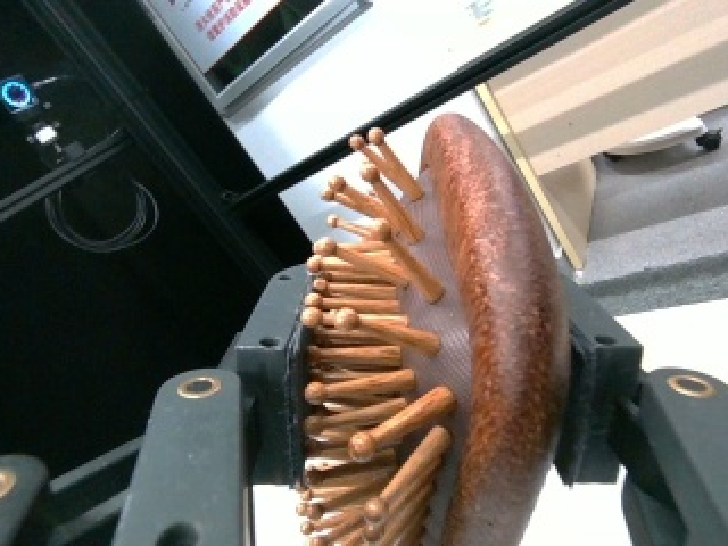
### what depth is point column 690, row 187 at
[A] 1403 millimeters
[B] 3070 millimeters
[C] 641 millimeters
A

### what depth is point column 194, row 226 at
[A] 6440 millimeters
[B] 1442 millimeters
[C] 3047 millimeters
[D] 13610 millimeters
B

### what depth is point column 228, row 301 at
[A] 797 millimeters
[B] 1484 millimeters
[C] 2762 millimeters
B

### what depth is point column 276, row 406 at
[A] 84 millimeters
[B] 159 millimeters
A

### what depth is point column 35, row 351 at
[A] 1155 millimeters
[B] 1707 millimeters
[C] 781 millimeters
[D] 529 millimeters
A

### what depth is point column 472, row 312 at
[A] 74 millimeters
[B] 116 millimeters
A

